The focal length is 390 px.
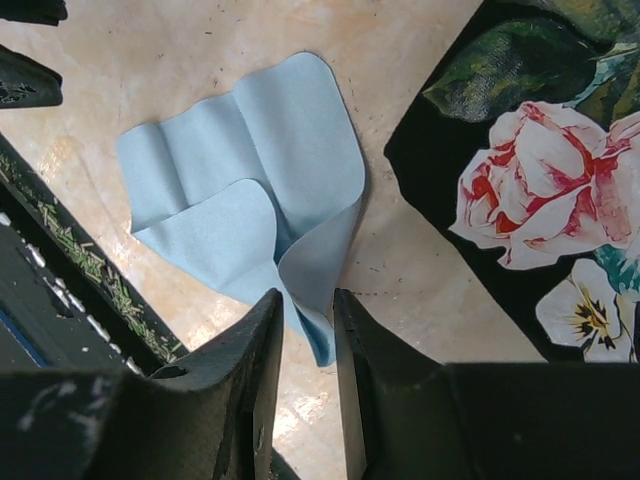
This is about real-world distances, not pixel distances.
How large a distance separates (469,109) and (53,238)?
25.8 centimetres

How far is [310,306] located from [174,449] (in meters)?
0.123

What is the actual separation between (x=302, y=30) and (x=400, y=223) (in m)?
0.085

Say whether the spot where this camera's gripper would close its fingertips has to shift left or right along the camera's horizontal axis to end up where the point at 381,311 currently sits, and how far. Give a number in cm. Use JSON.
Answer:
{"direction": "right", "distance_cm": 3.1}

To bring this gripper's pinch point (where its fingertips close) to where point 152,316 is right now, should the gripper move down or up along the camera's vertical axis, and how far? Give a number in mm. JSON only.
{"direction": "down", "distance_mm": 25}

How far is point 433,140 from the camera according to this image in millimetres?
131

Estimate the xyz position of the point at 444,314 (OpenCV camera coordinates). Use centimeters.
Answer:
(5.2, 3.0, 16.2)

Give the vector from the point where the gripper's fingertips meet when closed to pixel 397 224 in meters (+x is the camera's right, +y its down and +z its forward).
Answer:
(0.035, -0.028, 0.010)

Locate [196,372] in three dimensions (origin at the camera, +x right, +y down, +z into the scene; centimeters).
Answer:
(-2.3, 2.4, 7.3)

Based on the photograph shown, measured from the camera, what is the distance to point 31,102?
116mm

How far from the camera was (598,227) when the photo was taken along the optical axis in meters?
0.116

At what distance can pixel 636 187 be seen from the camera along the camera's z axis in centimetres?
11.2

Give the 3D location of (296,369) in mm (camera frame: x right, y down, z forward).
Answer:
(-12, 63, 195)

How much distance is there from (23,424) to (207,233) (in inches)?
6.36

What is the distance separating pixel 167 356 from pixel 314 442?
0.354 feet

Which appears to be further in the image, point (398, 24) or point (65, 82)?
point (65, 82)

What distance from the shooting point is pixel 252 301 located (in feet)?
0.604

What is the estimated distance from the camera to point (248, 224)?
180mm

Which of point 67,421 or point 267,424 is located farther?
point 267,424

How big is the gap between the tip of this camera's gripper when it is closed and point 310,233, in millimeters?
25

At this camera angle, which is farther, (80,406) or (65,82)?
(65,82)

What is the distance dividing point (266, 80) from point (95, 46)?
0.093m

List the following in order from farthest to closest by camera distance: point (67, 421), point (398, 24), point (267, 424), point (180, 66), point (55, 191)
point (55, 191) > point (180, 66) > point (398, 24) > point (267, 424) > point (67, 421)

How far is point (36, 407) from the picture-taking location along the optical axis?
1.25 inches

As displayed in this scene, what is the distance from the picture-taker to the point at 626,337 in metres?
0.119

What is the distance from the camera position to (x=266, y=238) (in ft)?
0.582

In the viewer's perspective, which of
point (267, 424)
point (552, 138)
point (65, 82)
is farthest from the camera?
point (65, 82)
